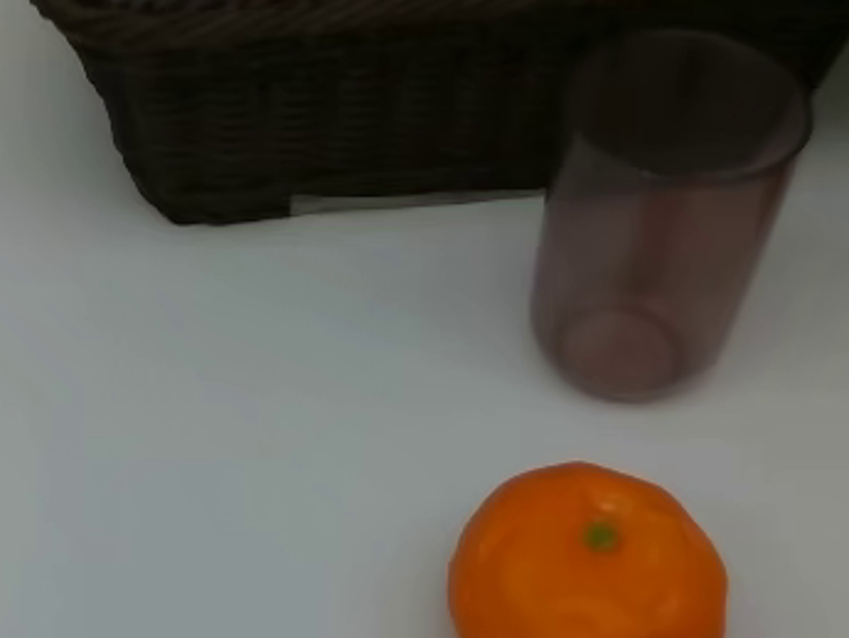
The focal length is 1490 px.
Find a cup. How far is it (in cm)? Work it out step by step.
Location: (663, 213)
Edge pixels: (580, 389), (720, 34)
Size in pixels = sqrt((720 - 580)**2 + (389 - 34)**2) = 382 px
True size ~ 11.5 cm
Distance = focal length * true size / size in pixels = 1490 * 11.5 / 382 = 44.9 cm
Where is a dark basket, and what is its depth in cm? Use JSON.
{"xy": [441, 104], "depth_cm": 51.4}
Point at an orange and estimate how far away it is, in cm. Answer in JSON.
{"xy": [589, 599], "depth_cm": 39.2}
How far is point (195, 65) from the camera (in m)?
0.48
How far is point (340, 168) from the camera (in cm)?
53.7
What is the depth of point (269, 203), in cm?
54.6
